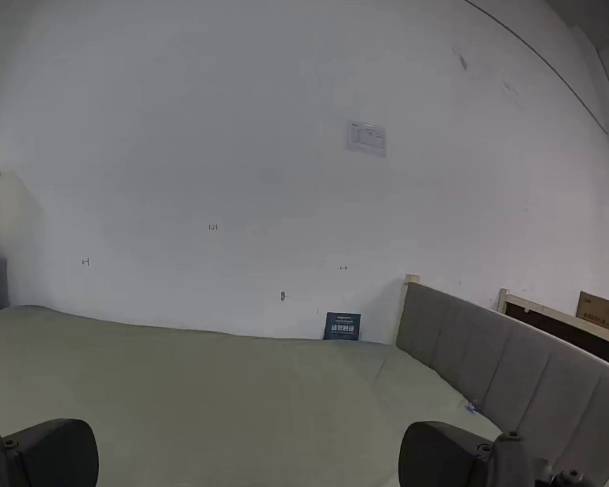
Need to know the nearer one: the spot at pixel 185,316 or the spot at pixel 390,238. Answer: spot at pixel 185,316
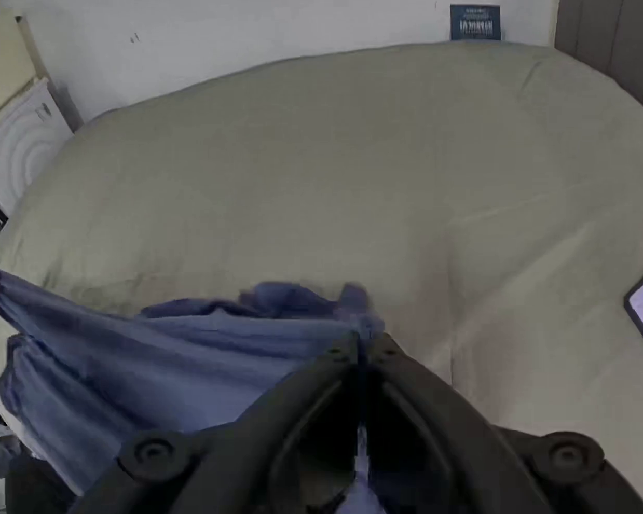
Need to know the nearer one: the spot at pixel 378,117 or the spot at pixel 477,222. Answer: spot at pixel 477,222
